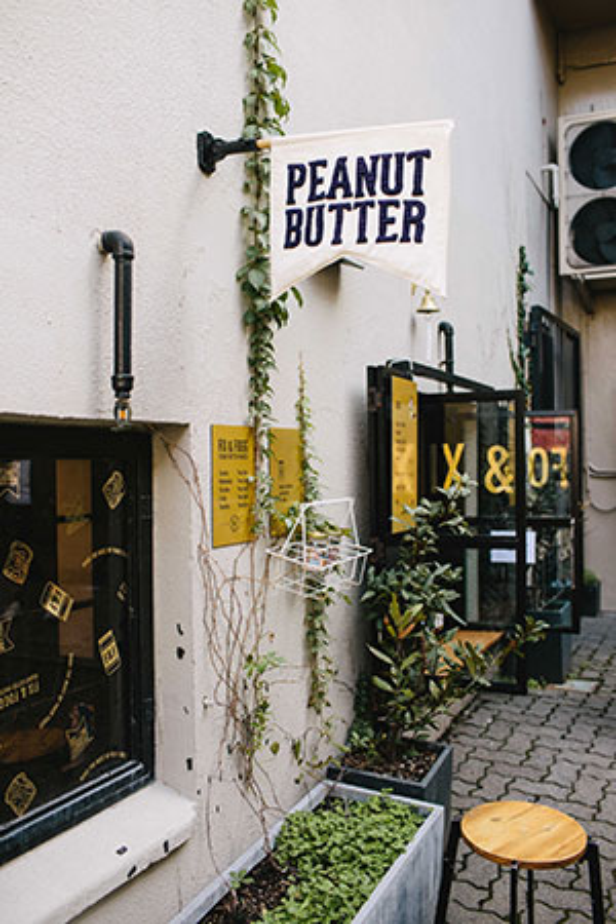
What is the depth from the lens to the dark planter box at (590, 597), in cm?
926.6
